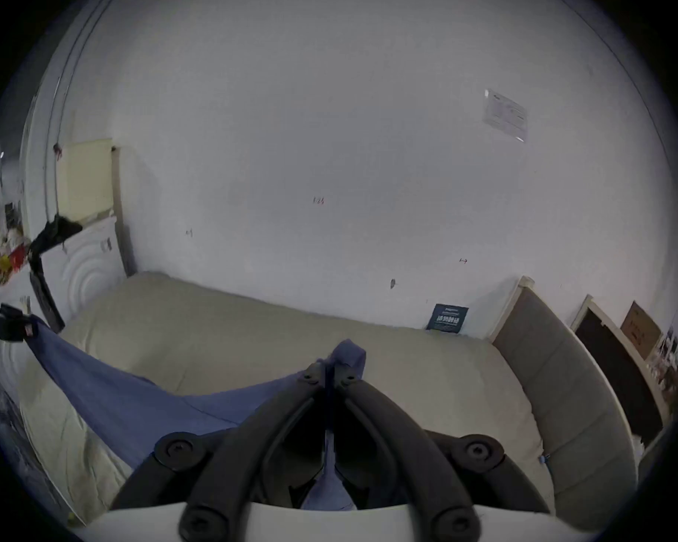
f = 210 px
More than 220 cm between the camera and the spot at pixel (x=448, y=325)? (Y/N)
N
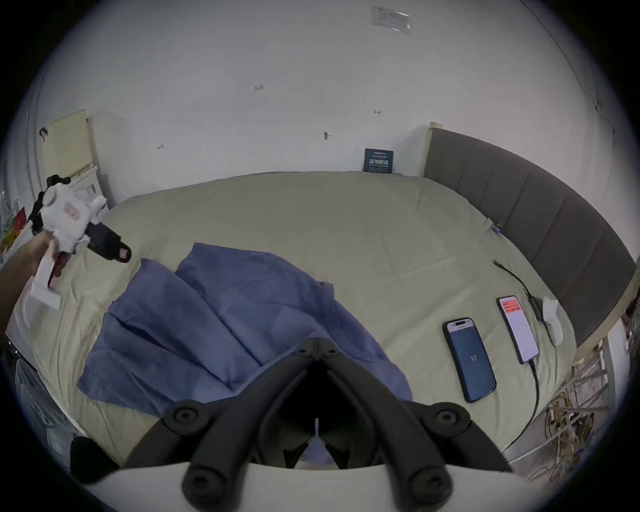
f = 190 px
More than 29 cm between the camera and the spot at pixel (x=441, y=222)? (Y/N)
Y
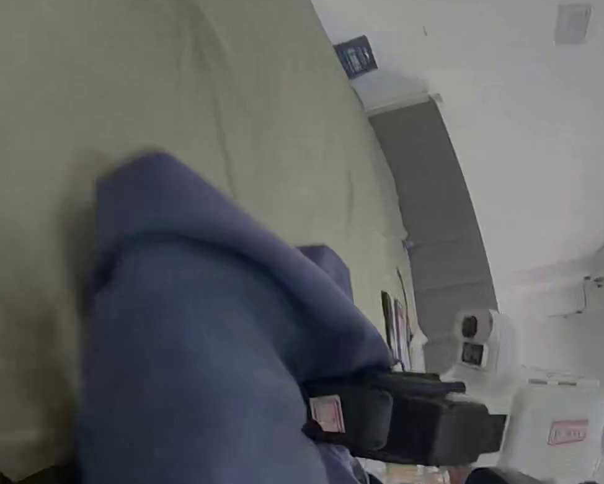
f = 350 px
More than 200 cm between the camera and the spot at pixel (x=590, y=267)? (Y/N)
Y
